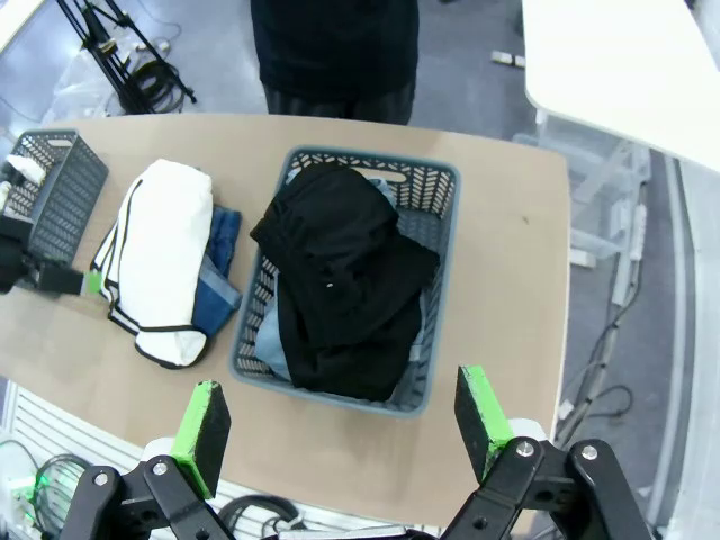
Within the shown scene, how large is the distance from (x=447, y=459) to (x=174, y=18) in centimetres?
290.3

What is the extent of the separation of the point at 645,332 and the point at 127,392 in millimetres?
1716

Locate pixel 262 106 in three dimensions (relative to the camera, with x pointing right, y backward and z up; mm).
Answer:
(-459, -1793, 827)

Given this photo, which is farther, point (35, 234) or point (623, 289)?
point (623, 289)

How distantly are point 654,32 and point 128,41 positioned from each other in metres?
2.73

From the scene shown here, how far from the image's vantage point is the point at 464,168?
2.017ft

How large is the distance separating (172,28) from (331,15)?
2232 mm

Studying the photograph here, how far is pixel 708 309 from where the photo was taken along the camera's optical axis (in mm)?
1214

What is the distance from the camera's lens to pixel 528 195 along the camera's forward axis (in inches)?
23.36

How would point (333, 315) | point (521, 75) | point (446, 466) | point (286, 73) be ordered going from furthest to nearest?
point (521, 75), point (286, 73), point (446, 466), point (333, 315)

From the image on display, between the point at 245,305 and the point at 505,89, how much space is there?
179.5 cm

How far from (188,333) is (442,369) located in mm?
352

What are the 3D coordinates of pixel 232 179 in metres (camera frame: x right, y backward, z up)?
(-0.211, -0.646, 0.167)

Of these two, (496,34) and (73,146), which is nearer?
(73,146)

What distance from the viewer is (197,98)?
185.1 cm

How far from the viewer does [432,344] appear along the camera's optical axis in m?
0.42

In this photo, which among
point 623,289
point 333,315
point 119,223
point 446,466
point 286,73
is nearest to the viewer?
point 333,315

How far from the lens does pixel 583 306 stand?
142.3cm

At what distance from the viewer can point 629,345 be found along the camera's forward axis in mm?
1346

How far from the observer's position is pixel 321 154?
509 millimetres

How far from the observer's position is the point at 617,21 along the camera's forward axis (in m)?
0.73

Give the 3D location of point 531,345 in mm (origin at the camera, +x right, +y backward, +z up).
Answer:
(241, -529, -93)

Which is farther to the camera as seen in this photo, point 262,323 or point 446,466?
point 446,466
